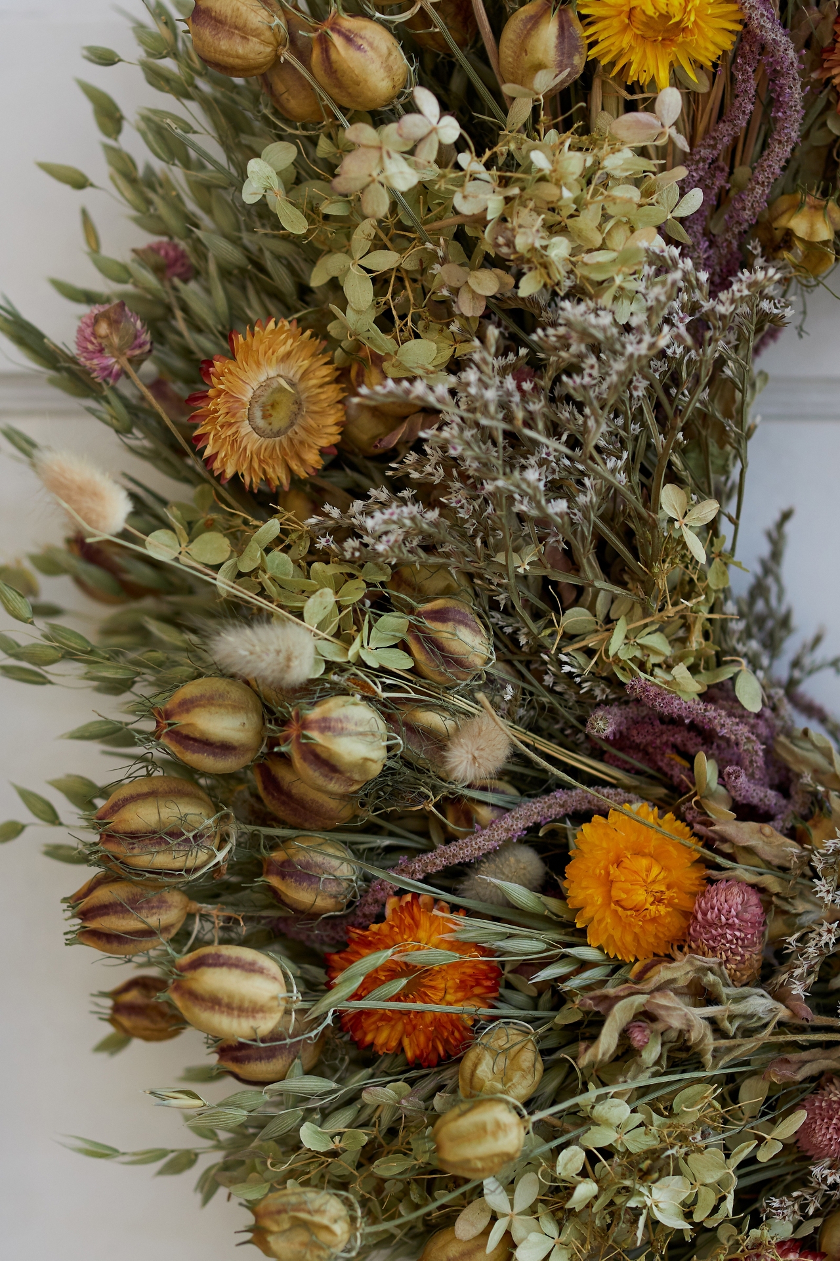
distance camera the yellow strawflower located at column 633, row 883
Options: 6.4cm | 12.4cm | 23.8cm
23.8cm
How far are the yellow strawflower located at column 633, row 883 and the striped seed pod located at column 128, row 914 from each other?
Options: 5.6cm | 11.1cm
11.1cm
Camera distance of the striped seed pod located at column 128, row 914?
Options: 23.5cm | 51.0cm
23.5cm
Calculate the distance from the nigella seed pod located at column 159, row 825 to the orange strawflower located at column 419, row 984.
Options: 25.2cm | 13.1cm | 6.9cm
6.9cm
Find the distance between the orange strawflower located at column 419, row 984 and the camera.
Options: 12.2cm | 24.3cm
24.3cm
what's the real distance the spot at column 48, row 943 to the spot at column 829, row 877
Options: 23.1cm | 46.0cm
23.1cm
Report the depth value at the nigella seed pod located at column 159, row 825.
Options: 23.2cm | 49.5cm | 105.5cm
23.2cm
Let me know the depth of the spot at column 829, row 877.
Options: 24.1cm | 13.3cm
24.1cm
